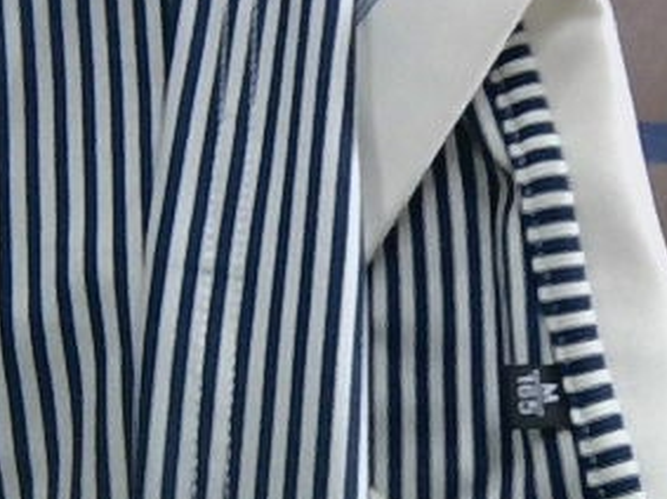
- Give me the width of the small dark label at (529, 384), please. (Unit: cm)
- Probably around 1.3 centimetres.
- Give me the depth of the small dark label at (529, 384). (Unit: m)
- The camera is 0.229 metres from the small dark label at (529, 384).
